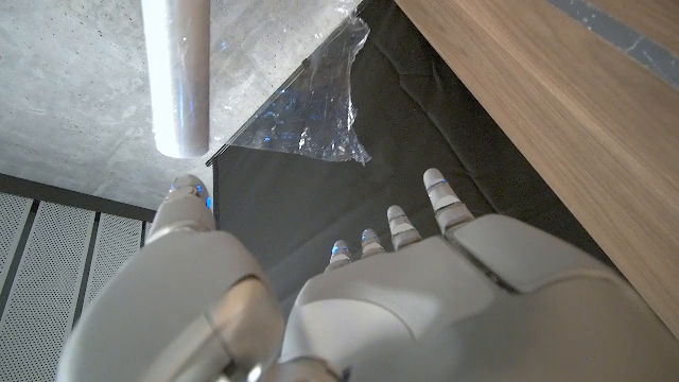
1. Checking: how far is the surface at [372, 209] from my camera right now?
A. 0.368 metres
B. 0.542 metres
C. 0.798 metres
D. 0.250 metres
B. 0.542 metres
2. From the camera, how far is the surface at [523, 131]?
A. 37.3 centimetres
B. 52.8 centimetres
A. 37.3 centimetres
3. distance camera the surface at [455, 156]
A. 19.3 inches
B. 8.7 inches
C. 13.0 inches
A. 19.3 inches
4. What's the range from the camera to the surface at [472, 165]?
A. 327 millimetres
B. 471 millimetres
B. 471 millimetres
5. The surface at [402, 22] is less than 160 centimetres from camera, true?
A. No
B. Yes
B. Yes
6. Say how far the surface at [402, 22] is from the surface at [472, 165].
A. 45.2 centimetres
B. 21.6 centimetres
A. 45.2 centimetres
